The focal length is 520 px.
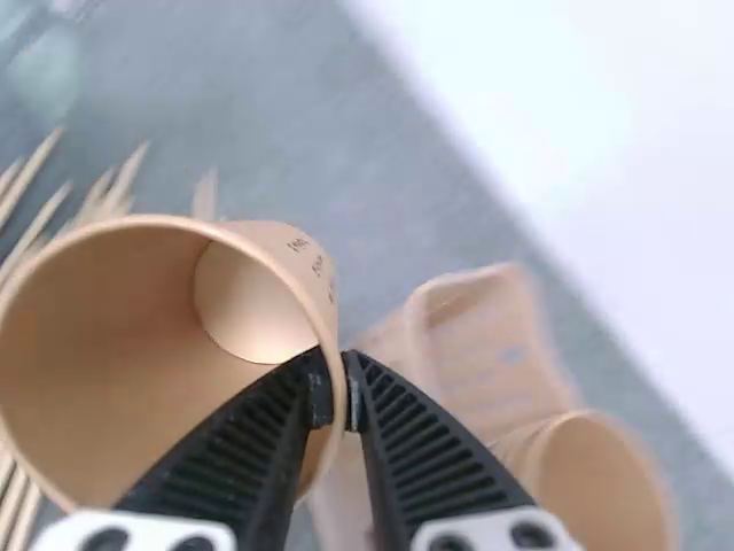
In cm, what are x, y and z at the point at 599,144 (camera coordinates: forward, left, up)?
(43.5, -18.5, 11.1)

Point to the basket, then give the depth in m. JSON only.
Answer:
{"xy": [470, 346], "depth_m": 0.290}

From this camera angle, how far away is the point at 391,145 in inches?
18.55

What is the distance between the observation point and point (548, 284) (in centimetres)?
50.9

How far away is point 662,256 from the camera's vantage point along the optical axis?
1.495 ft

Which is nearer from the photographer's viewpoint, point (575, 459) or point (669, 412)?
point (575, 459)

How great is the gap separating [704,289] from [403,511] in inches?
18.16

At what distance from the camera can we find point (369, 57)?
498 mm

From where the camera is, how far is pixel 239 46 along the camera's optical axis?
0.424 metres

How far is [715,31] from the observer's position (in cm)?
34.6

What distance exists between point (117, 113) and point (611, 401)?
48.0 centimetres

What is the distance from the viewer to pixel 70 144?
13.10 inches

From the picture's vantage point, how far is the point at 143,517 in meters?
0.075

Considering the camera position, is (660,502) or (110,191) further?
(110,191)

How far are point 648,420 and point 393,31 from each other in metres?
0.448

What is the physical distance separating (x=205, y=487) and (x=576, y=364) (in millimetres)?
458

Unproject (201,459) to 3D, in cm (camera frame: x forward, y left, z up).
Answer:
(8.9, 3.0, -3.2)

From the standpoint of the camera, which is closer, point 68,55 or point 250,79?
point 68,55

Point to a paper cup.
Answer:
(139, 346)
